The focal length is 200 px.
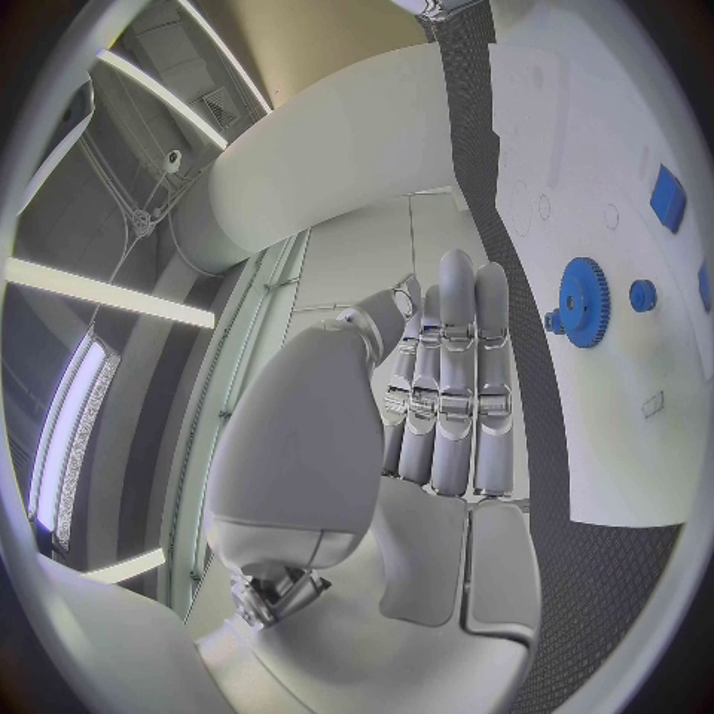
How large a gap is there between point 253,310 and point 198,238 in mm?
808

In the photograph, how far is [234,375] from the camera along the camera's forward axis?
1747 millimetres

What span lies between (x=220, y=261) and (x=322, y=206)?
3.481 ft

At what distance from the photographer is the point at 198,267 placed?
1.472m

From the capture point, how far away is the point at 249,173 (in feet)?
2.969

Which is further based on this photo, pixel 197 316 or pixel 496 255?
pixel 197 316

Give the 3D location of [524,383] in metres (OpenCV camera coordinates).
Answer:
(0.266, 0.031, 0.266)

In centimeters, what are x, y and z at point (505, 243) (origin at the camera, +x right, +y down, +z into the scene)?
(24.0, -15.5, 26.7)

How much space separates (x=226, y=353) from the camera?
1.648 metres

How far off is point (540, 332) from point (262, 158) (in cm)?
133.5

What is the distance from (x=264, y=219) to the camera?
3.855ft

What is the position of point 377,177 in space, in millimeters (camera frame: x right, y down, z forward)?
(89, -786, 933)

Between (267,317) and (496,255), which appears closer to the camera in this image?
(496,255)

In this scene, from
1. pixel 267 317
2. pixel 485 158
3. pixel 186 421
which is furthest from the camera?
pixel 267 317

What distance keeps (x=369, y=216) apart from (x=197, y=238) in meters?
1.458

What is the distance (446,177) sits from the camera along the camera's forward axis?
865mm

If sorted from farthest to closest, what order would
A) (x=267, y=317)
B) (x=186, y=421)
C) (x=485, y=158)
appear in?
1. (x=267, y=317)
2. (x=186, y=421)
3. (x=485, y=158)

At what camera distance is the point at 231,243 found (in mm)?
1325

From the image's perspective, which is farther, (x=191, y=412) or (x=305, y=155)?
(x=191, y=412)

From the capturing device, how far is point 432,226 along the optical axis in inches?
50.41

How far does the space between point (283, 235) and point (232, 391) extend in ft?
4.051

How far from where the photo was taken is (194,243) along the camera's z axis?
4.130ft

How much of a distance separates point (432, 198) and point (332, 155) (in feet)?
2.931
